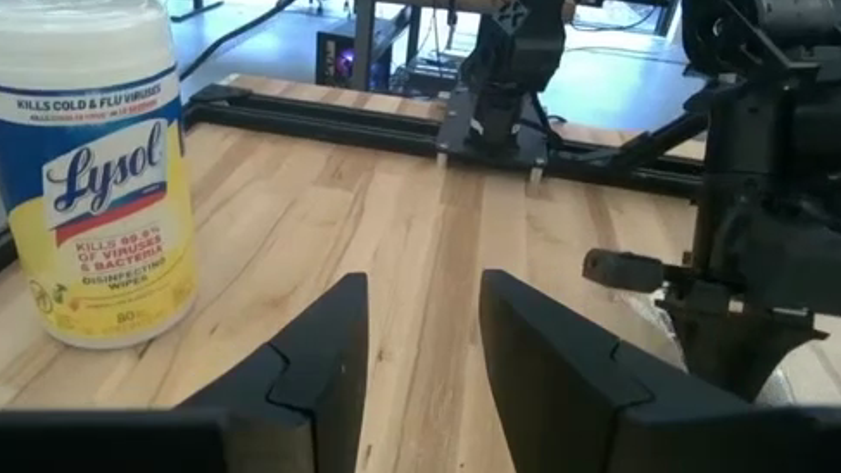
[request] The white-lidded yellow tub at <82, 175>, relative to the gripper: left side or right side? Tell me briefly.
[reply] It's left for the white-lidded yellow tub at <82, 175>.
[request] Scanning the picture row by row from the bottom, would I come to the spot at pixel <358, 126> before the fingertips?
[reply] No.
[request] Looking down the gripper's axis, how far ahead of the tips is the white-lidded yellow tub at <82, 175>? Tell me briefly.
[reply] Something like 7.5 inches.
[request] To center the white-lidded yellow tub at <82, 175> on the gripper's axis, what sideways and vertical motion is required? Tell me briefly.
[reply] It's 6.8 inches left and 1.5 inches down.
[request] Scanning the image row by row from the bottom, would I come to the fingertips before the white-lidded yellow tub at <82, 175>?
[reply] Yes.
